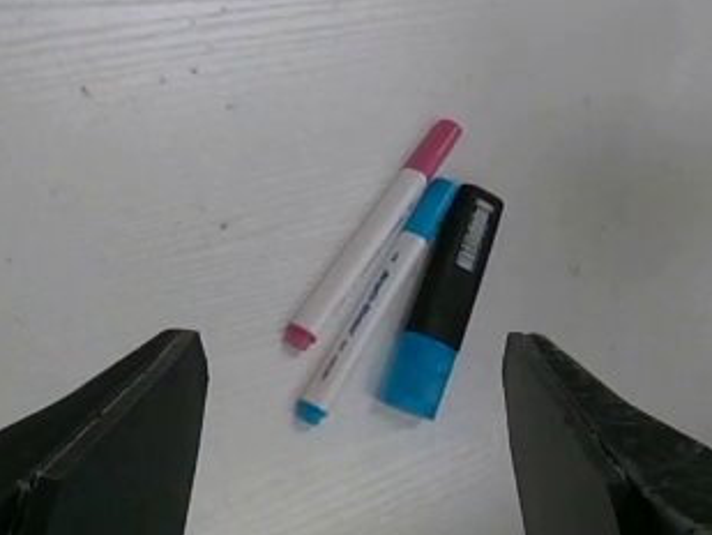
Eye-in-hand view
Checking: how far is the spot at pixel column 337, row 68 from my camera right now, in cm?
Roughly 38.9 cm.
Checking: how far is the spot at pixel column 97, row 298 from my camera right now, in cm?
Roughly 34.5 cm.
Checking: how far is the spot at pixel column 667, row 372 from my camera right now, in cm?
Roughly 46.4 cm.
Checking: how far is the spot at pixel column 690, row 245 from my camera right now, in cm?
Roughly 47.3 cm.
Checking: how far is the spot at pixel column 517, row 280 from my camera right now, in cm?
Roughly 42.6 cm.
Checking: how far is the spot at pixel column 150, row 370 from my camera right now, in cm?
Roughly 12.5 cm.
